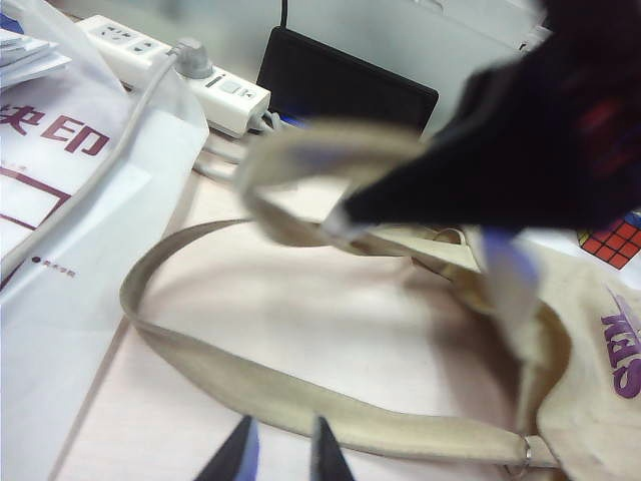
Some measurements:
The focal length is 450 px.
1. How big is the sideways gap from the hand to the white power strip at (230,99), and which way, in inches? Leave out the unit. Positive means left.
+3.5
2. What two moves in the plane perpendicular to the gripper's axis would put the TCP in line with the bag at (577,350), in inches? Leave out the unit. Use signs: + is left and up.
-6.5, -4.8
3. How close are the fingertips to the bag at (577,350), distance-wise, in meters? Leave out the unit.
0.259
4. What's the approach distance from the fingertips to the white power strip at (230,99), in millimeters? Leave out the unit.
381
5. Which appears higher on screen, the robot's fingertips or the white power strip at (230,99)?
the white power strip at (230,99)
